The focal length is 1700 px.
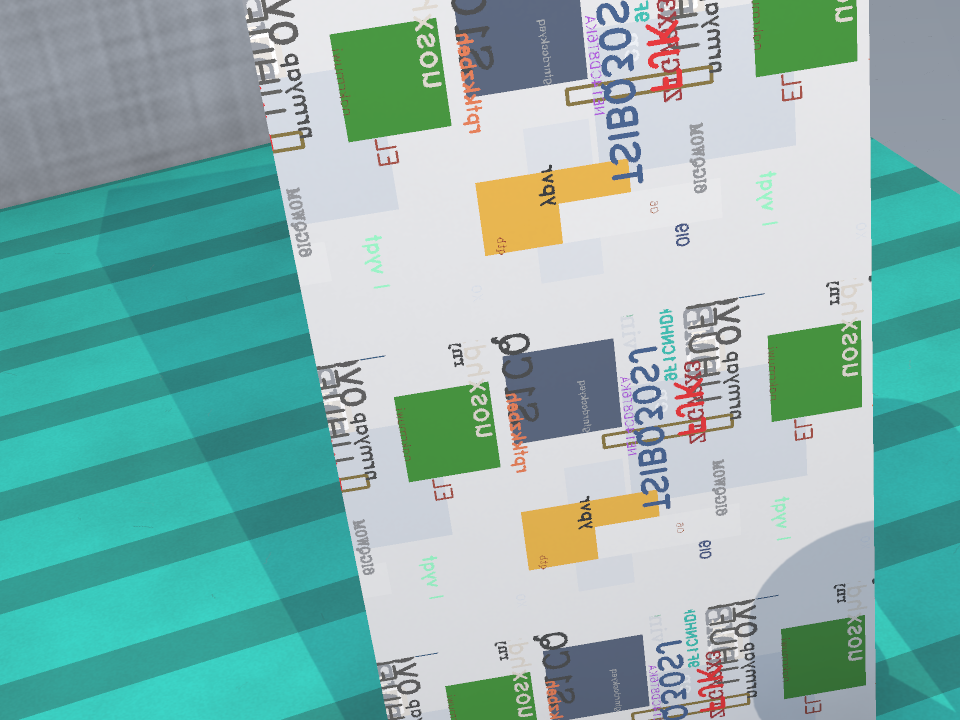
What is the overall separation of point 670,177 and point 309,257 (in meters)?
0.058

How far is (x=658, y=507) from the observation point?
0.978ft

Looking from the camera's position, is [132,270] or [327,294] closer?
[327,294]

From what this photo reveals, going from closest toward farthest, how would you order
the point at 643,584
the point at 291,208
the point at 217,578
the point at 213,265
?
the point at 291,208, the point at 643,584, the point at 217,578, the point at 213,265

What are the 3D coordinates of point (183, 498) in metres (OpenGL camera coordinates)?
(-0.078, -0.037, -0.449)

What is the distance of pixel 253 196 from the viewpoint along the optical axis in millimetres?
613

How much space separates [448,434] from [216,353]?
0.242m

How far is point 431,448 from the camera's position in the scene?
287 mm

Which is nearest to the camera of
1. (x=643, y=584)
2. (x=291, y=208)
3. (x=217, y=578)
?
(x=291, y=208)

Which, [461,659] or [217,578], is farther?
[217,578]

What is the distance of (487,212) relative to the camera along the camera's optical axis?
0.874 feet

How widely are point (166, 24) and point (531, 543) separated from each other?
0.378 metres

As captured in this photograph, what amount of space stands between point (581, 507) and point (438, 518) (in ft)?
0.082

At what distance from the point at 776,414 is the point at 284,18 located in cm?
10.8

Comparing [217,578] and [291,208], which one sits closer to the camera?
[291,208]

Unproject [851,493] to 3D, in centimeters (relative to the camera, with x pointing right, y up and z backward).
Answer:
(6.6, -2.4, -30.1)

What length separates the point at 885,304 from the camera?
0.491 metres

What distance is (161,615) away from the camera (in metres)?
0.407

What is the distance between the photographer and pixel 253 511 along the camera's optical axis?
0.440 metres

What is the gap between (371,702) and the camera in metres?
0.371

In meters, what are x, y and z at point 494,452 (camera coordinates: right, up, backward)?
(0.002, -0.016, -0.289)

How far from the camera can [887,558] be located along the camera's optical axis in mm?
391

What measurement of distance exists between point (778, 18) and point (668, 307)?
1.98 inches
